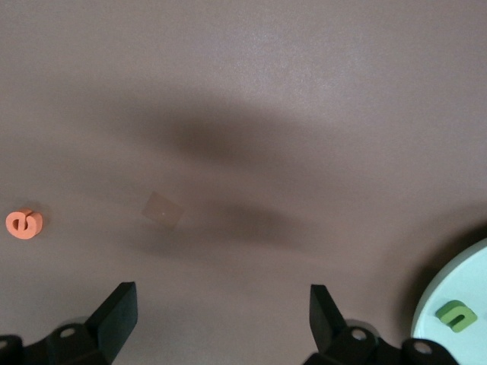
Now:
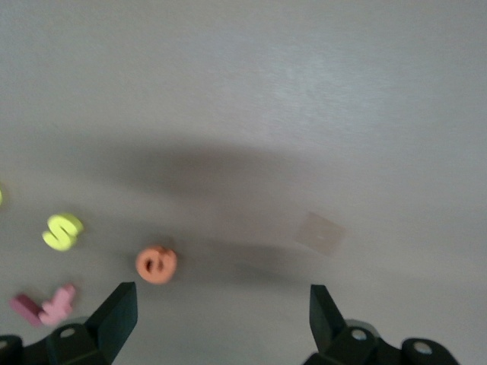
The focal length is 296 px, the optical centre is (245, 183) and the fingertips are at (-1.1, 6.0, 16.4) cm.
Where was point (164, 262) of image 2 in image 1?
[29, 222]
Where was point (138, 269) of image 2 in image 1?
[7, 226]
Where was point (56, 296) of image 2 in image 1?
out of view
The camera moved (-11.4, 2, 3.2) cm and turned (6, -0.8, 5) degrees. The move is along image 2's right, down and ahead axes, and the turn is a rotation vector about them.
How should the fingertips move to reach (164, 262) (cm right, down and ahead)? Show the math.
In image 1: (29, 222)
Lens distortion: small
Without the rotation = (29, 222) rotated by (-6, 0.8, -5) degrees = (36, 272)
Disparity in x = 36 - 164 = -128 px
Pixels from centre = 36 - 245 = -209 px
Depth = (focal length * move right - pixels from centre * move ahead) / disparity = (296 * (-11.4) - (-209) * 3.2) / (-128) = (-3374.4 - (-668.8)) / (-128) = -2705.6 / (-128) = 21.1 cm
Right of the camera = (x - centre x) * depth / focal length = (164 - 245) * 21.1 / 296 = -5.8 cm
Down from the camera = (y - centre y) * depth / focal length = (262 - 183) * 21.1 / 296 = 5.6 cm
From the fingertips = (right, down, depth) - fingertips = (-5.8, 5.6, 21.1) - (-1.1, 6.0, 16.4) = (-4.7, -0.4, 4.7) cm
Would closing now pinch that exact spot? no
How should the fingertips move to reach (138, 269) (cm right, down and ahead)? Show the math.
In image 1: (7, 226)
Lens distortion: small
Without the rotation = (7, 226) rotated by (-6, 0.8, -5) degrees = (14, 278)
Disparity in x = 14 - 138 = -124 px
Pixels from centre = 14 - 245 = -231 px
Depth = (focal length * move right - pixels from centre * move ahead) / disparity = (296 * (-11.4) - (-231) * 3.2) / (-124) = (-3374.4 - (-739.2)) / (-124) = -2635.2 / (-124) = 21.3 cm
Right of the camera = (x - centre x) * depth / focal length = (138 - 245) * 21.3 / 296 = -7.7 cm
Down from the camera = (y - centre y) * depth / focal length = (269 - 183) * 21.3 / 296 = 6.2 cm
From the fingertips = (right, down, depth) - fingertips = (-7.7, 6.2, 21.3) - (-1.1, 6.0, 16.4) = (-6.6, 0.2, 4.9) cm
Would closing now pinch that exact spot? no
